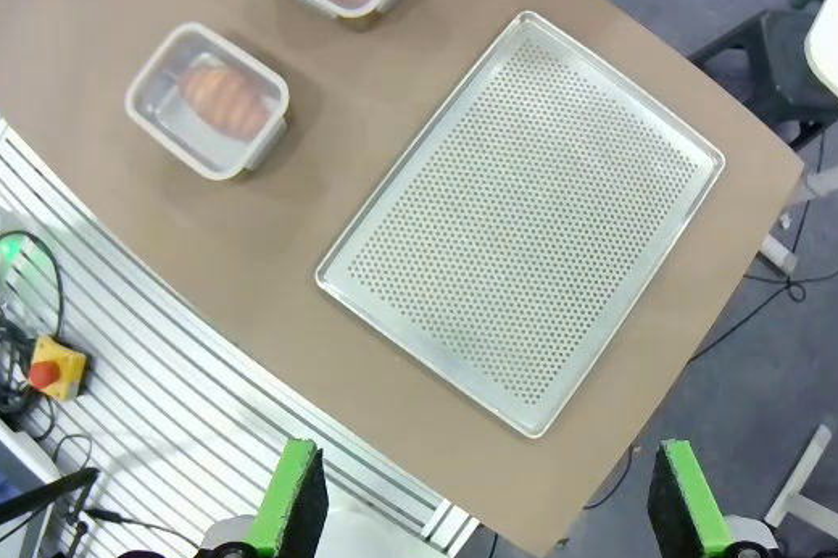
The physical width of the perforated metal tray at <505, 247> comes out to 30.5 cm.
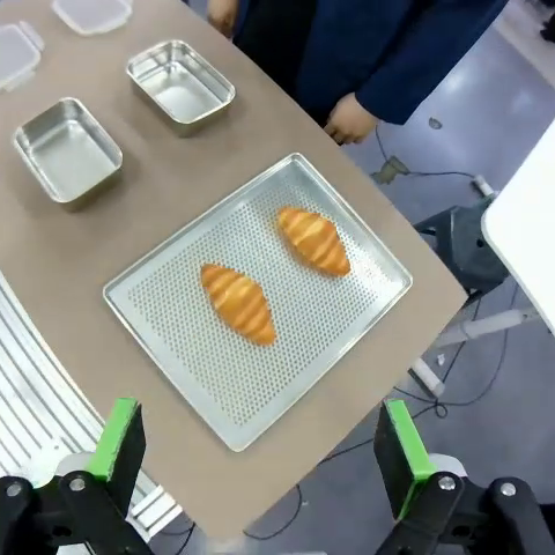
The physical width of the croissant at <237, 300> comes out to 6.8 cm.
